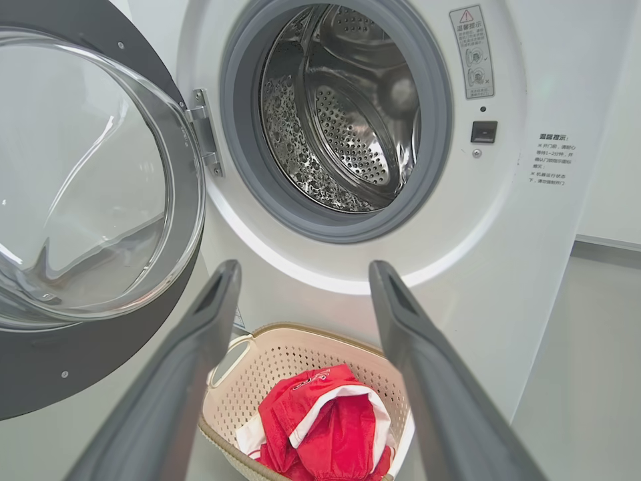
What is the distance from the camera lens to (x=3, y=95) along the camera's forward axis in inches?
9.57

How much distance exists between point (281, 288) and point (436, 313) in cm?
25.9

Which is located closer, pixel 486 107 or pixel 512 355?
pixel 486 107

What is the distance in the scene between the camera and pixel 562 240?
1.070ft

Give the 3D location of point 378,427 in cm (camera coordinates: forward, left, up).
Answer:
(46.4, -7.9, -25.9)

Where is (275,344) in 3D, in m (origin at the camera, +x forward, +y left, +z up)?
(0.581, 0.083, -0.184)

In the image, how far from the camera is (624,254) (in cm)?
90.3

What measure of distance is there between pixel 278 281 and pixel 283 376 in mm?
177

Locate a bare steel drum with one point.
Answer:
(346, 114)

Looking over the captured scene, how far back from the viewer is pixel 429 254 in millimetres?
421

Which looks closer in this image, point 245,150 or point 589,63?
point 589,63

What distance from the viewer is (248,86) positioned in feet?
1.489

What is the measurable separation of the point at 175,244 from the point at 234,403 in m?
0.278

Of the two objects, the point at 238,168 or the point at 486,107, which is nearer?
the point at 486,107

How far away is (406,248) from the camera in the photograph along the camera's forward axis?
43.6cm

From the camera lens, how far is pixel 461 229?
0.385m

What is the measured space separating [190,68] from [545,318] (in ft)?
1.763

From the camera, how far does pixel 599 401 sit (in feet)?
1.840
